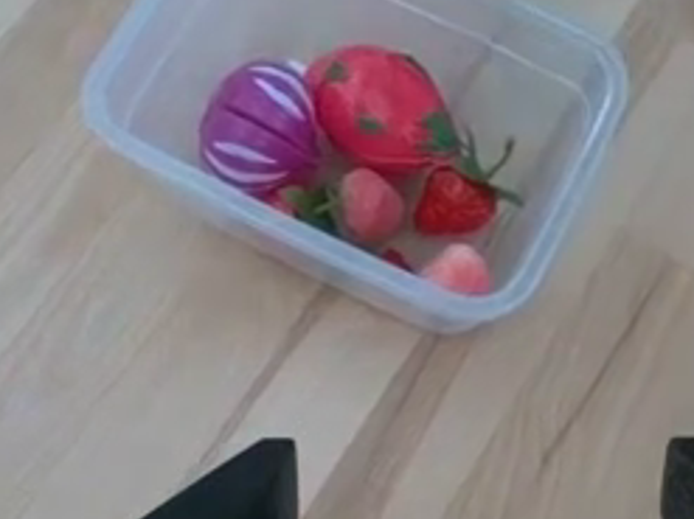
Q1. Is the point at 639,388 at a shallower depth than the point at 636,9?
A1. Yes

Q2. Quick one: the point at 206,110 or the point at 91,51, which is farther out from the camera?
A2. The point at 91,51

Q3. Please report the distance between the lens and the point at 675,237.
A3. ~39.3 cm

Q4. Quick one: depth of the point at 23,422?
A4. ~37.0 cm

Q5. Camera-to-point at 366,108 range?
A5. ~36.3 cm

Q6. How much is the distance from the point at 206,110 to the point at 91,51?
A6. ~9.1 cm

